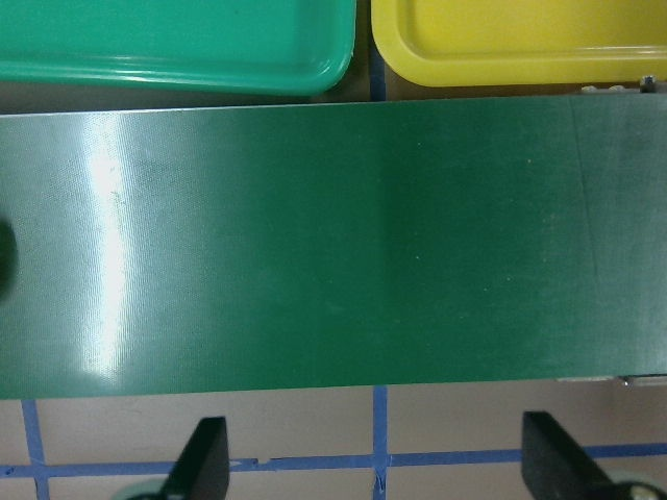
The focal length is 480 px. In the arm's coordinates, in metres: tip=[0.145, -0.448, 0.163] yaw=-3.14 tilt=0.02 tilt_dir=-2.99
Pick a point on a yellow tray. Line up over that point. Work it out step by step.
Yellow tray: pixel (436, 42)
Spot straight below the gripper: (355, 337)
Offset right in the picture: about 0.055 m
Offset up in the picture: about 0.169 m
Picture right, in the arm's axes = (cos(yaw), sin(yaw)) = (cos(-3.14), sin(-3.14)) = (-1.000, -0.002)
Picture up, in the arm's axes = (-sin(yaw), cos(yaw)) = (0.002, -1.000)
Move = offset right * picture right + offset up * picture up = 0.055 * (-1.000, -0.002) + 0.169 * (0.002, -1.000) = (-0.055, -0.169) m
Goal = tip + move = (0.145, -0.448) + (-0.055, -0.169) = (0.090, -0.617) m
Length of the move = sqrt((-0.055)^2 + (-0.169)^2) = 0.178 m
Lined up before the move (within 0.02 m)? 0.178 >= 0.02, so no
